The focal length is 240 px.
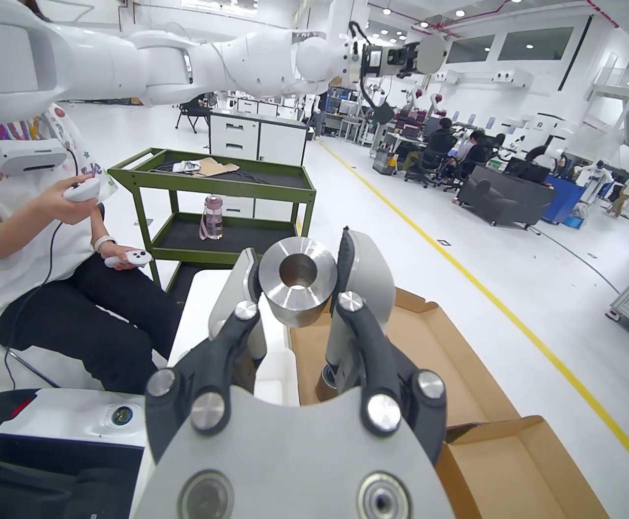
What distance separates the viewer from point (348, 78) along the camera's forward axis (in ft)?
1.533

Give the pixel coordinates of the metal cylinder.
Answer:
[297,289]

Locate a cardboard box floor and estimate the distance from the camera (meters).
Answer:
(432, 354), 0.542 meters

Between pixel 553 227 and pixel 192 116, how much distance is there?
21.025ft

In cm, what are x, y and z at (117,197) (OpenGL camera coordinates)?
(-177.0, 46.9, -212.9)

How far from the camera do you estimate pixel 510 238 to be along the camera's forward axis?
9.089ft

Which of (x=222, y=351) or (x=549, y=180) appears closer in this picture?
(x=222, y=351)

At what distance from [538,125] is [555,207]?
4.587ft

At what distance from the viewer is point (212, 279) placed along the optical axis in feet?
2.223

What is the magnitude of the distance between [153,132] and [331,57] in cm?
430.3

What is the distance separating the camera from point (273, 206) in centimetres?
212.4

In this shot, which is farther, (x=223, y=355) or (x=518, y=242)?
(x=518, y=242)

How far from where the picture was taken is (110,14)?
4.786 meters

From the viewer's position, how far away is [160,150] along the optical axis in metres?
1.036

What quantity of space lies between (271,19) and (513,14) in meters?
5.253

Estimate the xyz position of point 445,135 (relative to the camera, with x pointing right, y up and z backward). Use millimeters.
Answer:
(2339, 1892, -3850)

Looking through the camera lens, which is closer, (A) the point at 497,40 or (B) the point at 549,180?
(B) the point at 549,180

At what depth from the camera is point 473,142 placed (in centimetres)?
358.8

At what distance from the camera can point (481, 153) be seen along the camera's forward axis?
11.273 ft
